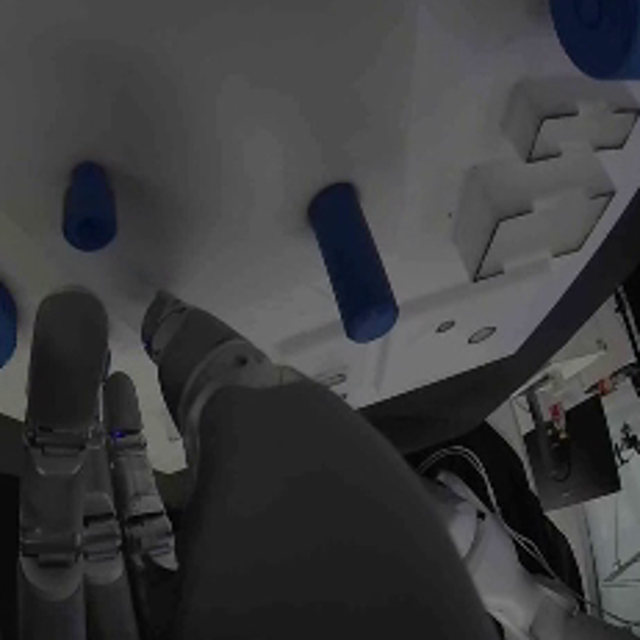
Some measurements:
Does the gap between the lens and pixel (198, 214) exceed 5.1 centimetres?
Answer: Yes.
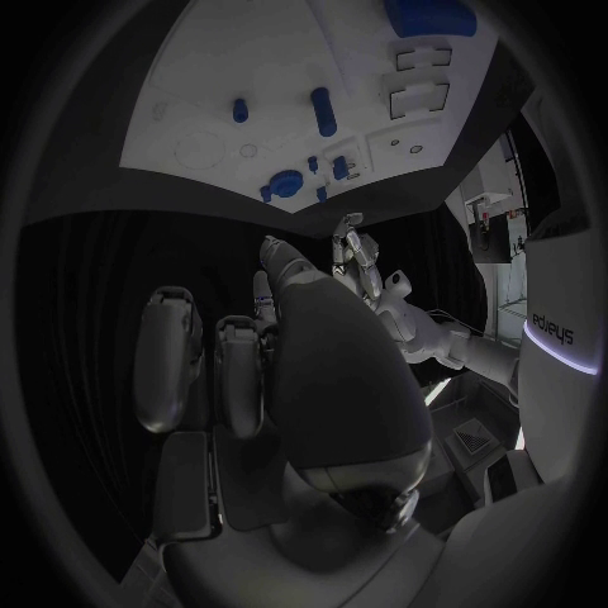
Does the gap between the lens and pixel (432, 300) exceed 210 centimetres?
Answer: No.
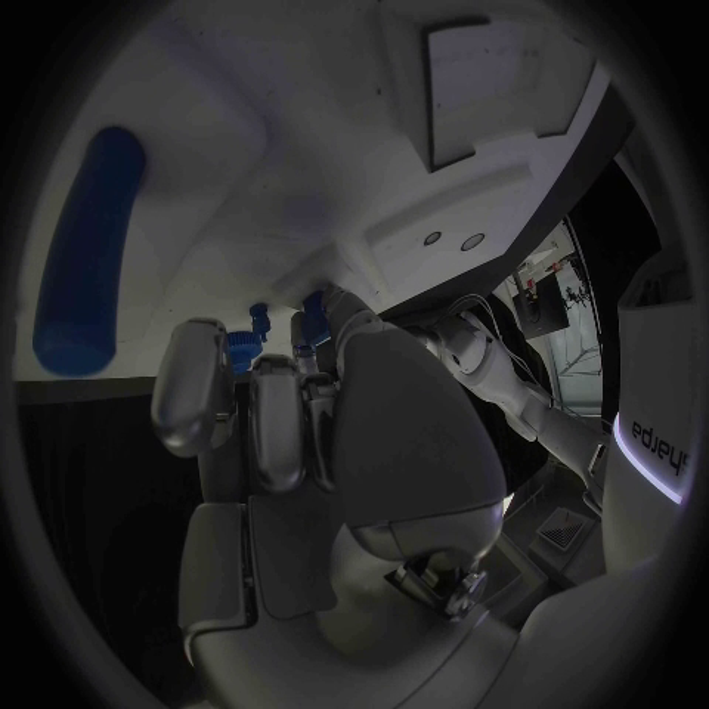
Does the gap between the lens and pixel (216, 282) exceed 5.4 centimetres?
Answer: Yes.
